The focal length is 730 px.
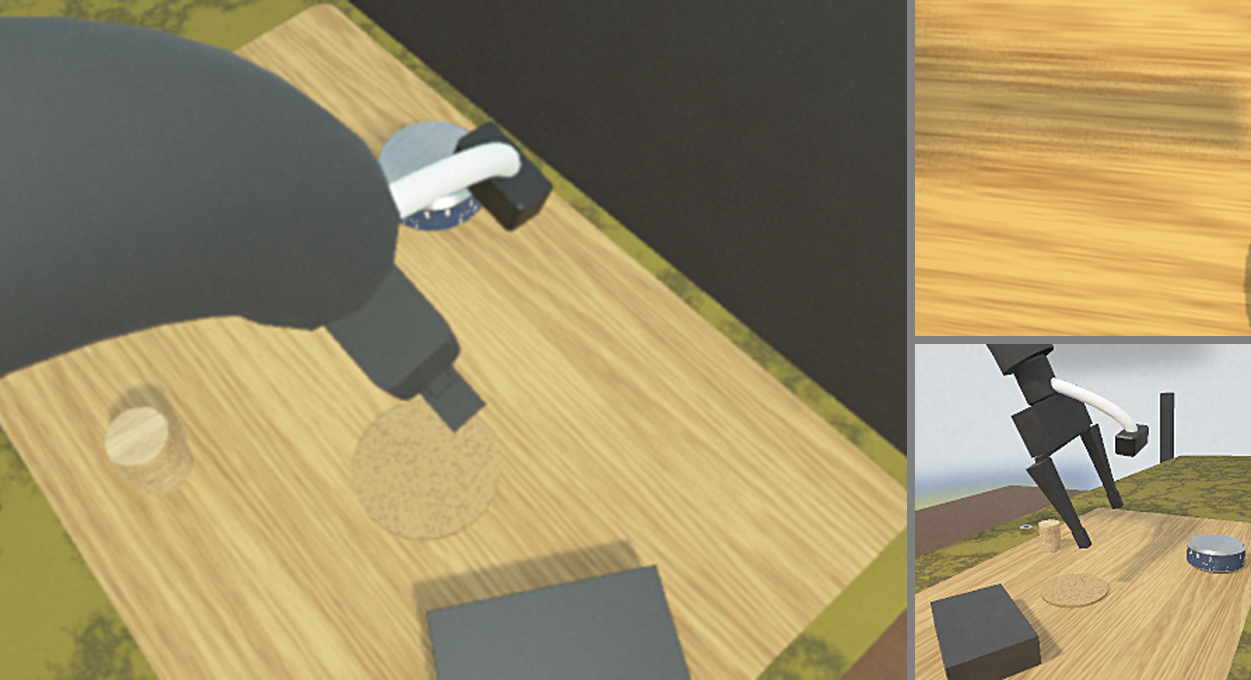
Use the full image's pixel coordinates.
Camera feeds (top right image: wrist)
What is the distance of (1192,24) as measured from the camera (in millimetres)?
190

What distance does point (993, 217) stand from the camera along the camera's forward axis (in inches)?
8.93

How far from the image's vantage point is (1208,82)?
192 millimetres

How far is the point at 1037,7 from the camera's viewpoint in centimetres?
20.6

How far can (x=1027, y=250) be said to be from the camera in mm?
225

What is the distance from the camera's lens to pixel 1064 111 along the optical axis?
0.689 ft

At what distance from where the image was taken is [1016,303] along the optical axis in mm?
231

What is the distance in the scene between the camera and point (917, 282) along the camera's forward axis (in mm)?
243
